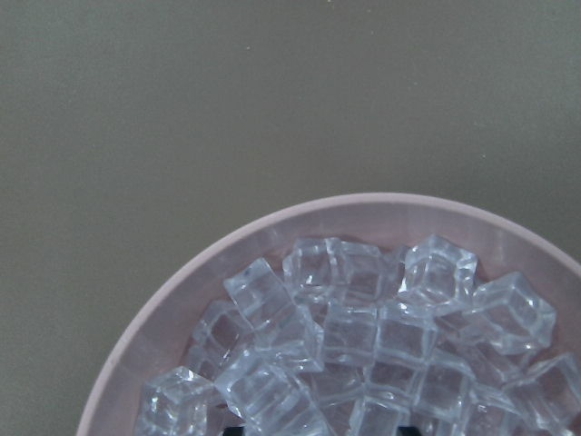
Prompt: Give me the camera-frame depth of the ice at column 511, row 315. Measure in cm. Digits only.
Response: 16.3

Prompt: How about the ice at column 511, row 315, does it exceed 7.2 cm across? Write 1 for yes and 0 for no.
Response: 0

